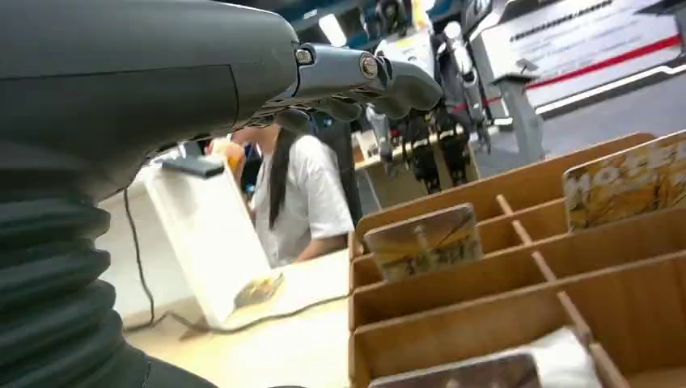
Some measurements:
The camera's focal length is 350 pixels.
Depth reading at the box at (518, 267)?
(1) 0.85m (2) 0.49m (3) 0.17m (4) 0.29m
3
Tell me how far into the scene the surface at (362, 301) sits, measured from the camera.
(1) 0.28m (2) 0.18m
2
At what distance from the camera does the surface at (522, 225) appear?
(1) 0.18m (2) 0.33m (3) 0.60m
1
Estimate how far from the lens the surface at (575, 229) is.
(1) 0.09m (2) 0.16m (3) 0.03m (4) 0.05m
2
